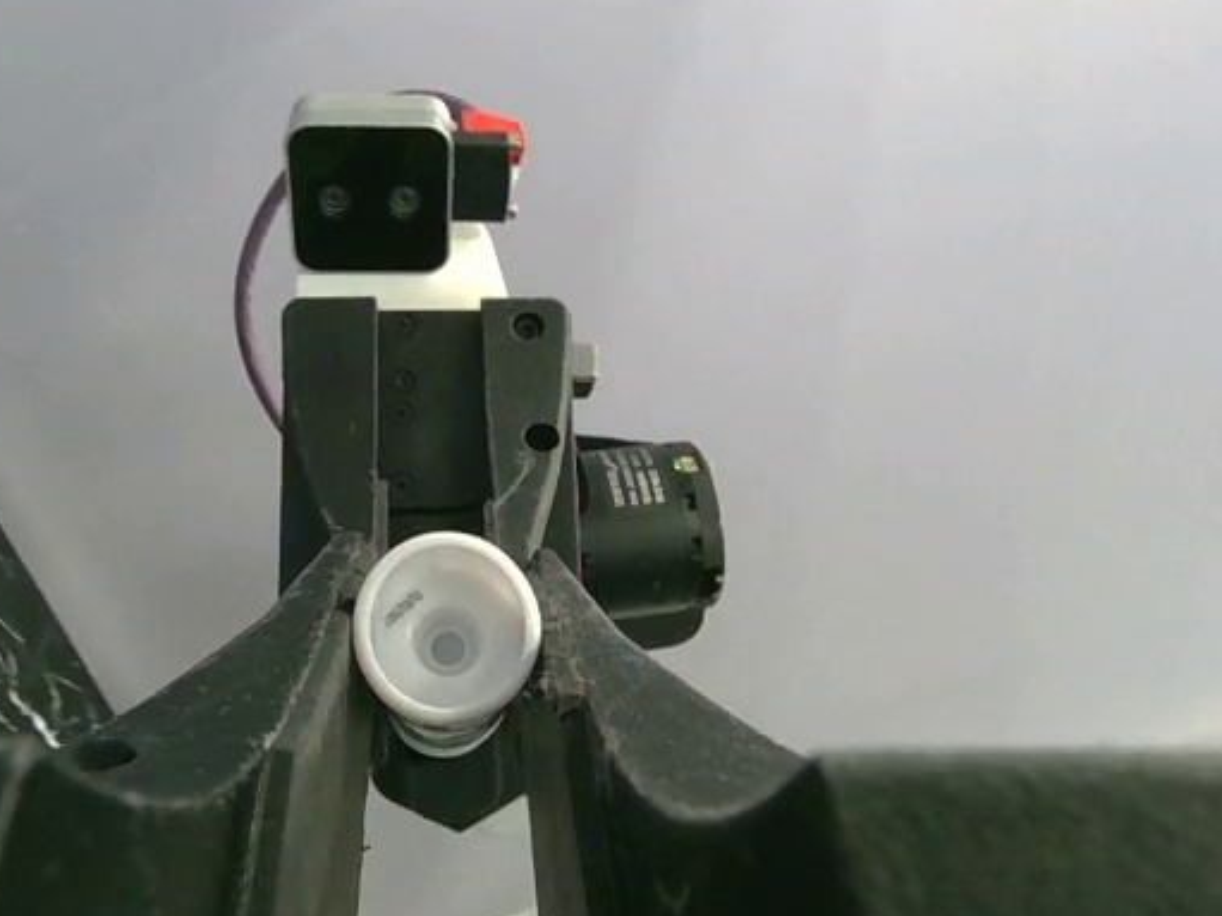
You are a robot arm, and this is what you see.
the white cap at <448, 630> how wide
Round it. About 2 centimetres.
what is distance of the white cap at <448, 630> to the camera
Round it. About 12 centimetres.
